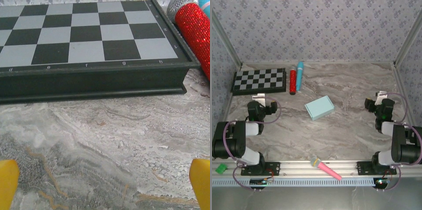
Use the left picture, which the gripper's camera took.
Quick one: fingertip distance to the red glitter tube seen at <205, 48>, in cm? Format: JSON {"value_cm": 21.4}
